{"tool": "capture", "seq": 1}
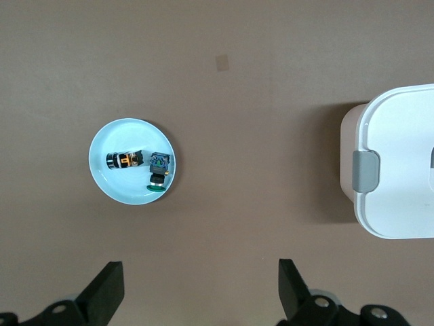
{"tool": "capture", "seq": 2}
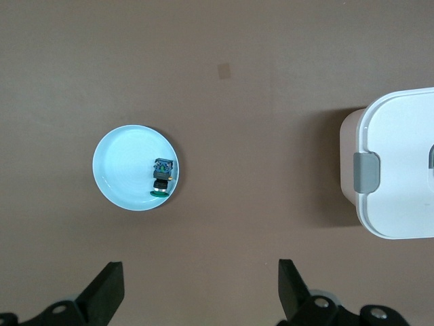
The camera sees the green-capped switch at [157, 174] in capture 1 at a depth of 21.3 inches.
